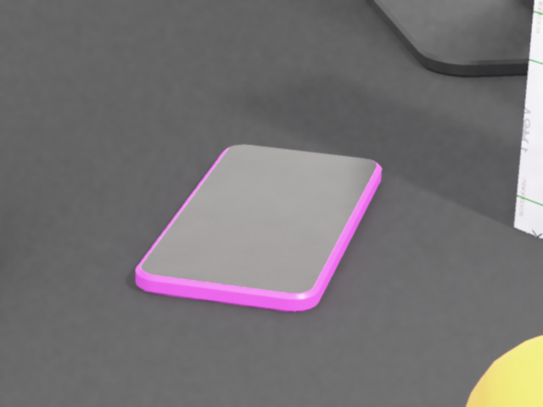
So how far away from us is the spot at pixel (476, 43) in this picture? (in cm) 105.5
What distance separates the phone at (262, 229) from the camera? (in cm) 80.8
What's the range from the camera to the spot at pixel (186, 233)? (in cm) 80.1
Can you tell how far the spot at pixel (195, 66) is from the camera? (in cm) 103.3
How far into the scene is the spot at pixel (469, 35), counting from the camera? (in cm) 106.9
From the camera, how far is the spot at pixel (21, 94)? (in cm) 98.1
